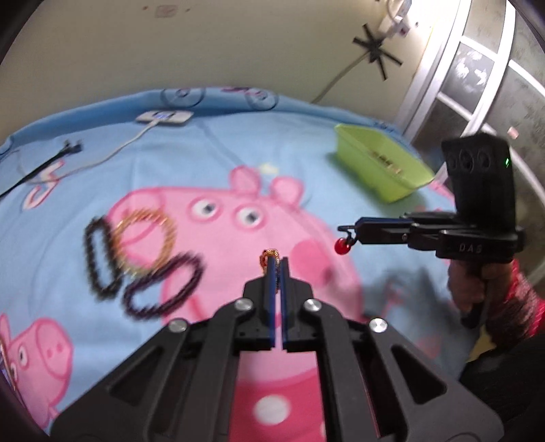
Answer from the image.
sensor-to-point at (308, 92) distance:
17 in
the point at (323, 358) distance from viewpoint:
2 in
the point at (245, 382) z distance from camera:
4 in
